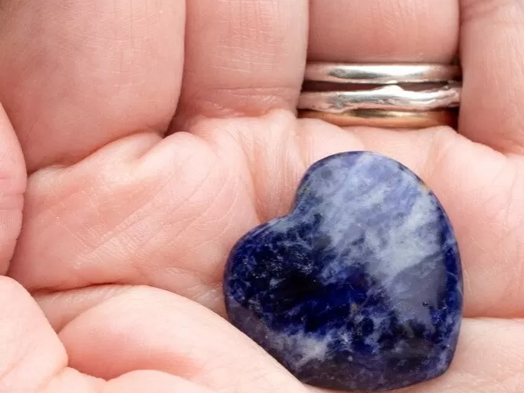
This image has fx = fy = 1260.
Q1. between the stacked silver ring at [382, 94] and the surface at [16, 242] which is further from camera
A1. the stacked silver ring at [382, 94]

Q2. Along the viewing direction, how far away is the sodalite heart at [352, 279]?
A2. 5.6 inches

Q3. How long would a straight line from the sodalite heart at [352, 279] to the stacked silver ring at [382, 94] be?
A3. 1.2 inches

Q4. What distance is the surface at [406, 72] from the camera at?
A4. 6.4 inches

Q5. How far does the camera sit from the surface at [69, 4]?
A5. 5.6 inches

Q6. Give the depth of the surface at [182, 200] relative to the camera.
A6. 5.6 inches

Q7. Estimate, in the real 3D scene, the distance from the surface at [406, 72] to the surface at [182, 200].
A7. 1.5 inches

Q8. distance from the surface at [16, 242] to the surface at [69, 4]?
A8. 1.1 inches

